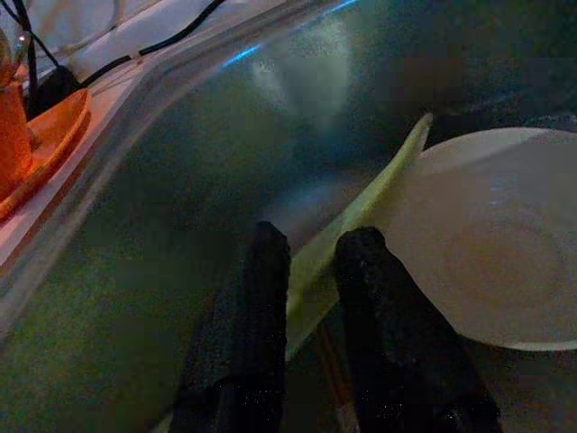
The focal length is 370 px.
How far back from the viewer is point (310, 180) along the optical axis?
0.338 metres

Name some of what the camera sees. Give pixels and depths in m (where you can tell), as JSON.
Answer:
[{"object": "green plate", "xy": [360, 216]}, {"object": "white dish", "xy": [491, 270], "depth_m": 0.259}]

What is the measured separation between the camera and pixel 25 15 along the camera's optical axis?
350 millimetres

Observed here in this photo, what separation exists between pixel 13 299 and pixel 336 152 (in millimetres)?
249

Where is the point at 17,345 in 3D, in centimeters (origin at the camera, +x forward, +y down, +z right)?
(17.3, 6.5, -13.2)

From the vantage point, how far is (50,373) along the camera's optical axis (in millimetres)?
180

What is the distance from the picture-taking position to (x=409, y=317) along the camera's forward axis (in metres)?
0.064

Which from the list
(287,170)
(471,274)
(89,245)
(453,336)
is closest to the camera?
(453,336)

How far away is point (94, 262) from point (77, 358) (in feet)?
0.178

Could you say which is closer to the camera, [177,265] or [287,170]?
[177,265]

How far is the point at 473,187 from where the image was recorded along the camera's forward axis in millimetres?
286

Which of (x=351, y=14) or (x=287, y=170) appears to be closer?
(x=351, y=14)

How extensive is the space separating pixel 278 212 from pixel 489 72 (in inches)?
8.01

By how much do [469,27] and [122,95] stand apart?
281 millimetres

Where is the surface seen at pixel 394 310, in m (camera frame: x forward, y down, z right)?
(0.066, 0.018, 0.019)

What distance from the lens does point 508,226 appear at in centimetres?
27.1

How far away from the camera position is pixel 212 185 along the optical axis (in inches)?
11.50

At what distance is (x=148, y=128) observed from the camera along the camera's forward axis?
0.265 m
